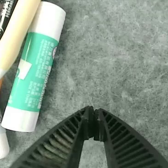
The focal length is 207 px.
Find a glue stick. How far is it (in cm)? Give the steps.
Position in the image: (33, 75)
Edges: (16, 130), (53, 4)
Size in the image = √((53 − 16)² + (130 − 4)²) = 131 px
Physical size ≈ 8.0 cm
Distance = focal length × physical size ÷ size in the image = 207 × 8.0 ÷ 131 = 12.6 cm
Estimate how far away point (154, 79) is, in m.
0.139
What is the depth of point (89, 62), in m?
0.143
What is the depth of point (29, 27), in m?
0.128
